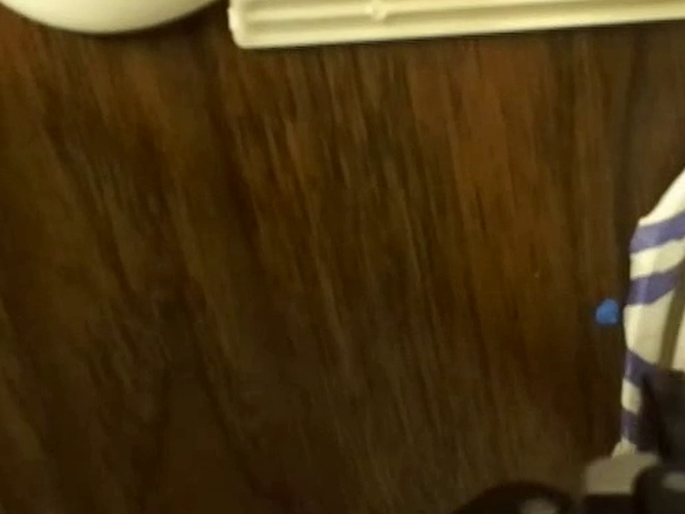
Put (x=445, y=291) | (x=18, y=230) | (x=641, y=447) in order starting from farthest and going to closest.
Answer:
(x=445, y=291)
(x=18, y=230)
(x=641, y=447)

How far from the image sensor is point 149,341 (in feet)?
0.620

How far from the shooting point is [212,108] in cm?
17.8

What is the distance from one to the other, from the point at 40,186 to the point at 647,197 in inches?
4.48

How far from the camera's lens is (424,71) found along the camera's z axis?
0.183m

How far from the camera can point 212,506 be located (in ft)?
0.666

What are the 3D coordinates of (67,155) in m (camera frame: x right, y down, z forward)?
(-0.043, -0.016, 0.176)

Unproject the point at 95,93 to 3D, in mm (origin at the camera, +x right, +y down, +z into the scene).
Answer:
(-39, -26, 173)

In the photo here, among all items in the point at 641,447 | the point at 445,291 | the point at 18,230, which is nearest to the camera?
the point at 641,447

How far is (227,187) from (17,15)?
1.62 inches

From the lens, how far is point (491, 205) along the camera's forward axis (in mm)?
195

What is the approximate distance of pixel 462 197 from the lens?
19.3 cm

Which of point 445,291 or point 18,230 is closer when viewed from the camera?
point 18,230

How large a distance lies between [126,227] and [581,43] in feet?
0.292

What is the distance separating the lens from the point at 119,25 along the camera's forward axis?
0.166 metres

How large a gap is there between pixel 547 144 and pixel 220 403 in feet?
0.262

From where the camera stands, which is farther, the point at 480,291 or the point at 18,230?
the point at 480,291

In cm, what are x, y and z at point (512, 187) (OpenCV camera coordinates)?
(3.3, -1.4, 19.5)

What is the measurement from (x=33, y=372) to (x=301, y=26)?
76 mm

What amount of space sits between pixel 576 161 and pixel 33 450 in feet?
0.374

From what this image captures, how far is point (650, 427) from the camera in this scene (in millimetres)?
147

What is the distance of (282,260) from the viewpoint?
0.189 m

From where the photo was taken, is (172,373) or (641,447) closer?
(641,447)
